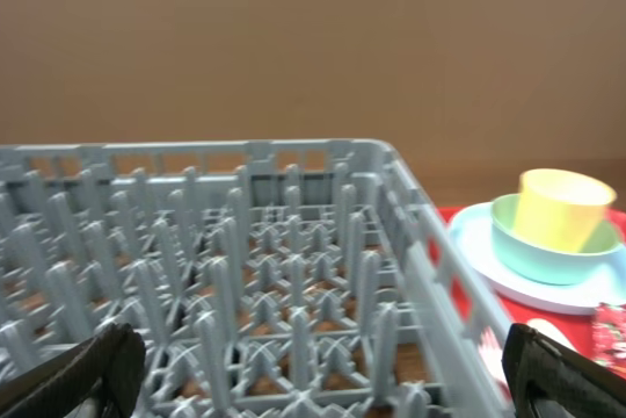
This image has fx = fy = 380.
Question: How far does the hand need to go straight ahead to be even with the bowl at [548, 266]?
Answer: Approx. 8.6 inches.

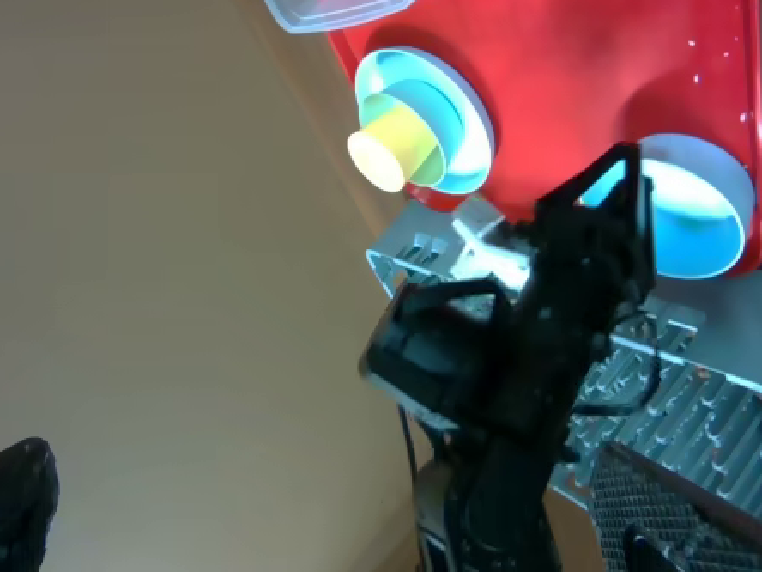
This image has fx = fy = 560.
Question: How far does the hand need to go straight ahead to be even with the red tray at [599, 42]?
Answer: Approx. 14.2 inches.

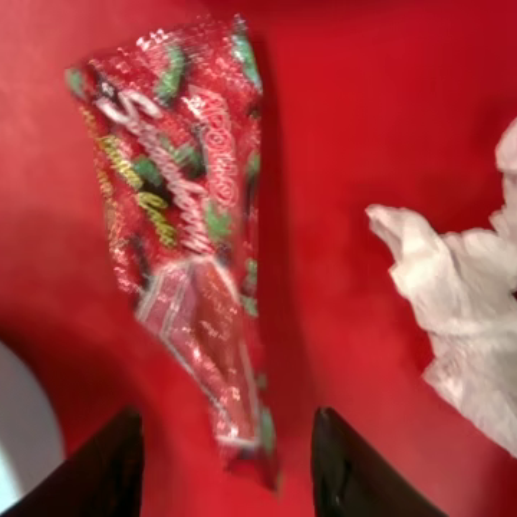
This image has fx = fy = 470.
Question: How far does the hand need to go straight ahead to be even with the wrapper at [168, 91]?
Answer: Approx. 2.7 inches.

